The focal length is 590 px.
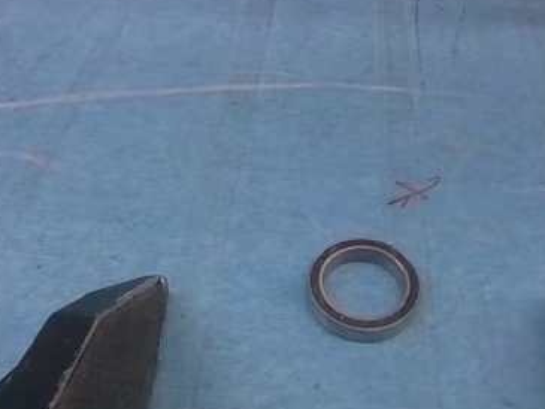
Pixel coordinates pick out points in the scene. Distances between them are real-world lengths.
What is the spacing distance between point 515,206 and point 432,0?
88mm

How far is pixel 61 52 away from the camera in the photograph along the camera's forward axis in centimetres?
16.7

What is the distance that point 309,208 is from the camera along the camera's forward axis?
12.6cm

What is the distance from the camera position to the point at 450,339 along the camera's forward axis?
0.10 m

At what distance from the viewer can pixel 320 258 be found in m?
0.11

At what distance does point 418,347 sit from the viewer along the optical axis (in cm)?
10.3

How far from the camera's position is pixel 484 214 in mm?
125

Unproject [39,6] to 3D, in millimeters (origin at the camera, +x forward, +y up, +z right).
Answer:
(183, 59, -70)

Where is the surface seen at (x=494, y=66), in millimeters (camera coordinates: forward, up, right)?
(161, 38, 62)

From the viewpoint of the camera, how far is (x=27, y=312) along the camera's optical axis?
110mm

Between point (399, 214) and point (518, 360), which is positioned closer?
point (518, 360)

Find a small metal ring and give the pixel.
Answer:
(363, 288)

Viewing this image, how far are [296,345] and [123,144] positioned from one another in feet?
0.22

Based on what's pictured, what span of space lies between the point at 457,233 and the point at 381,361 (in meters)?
0.04

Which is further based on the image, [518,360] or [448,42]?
[448,42]

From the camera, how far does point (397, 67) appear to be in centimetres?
16.1

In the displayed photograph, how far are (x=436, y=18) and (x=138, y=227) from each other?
0.371 feet
